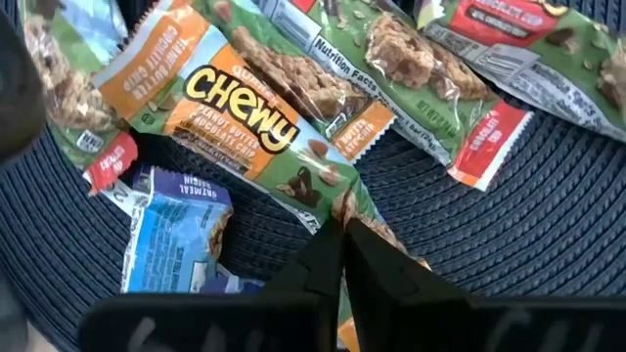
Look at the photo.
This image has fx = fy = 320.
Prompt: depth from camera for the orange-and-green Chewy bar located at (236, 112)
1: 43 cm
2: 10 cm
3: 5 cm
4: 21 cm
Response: 2

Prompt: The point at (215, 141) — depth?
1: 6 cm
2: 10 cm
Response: 2

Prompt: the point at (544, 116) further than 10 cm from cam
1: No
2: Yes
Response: 2

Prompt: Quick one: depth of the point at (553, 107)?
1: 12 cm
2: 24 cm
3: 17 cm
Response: 1

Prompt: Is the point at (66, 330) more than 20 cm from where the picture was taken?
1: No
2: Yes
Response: 1

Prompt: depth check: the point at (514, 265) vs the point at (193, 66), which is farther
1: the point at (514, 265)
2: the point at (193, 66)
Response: 1

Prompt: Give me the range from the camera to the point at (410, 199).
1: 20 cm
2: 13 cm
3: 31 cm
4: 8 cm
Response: 2

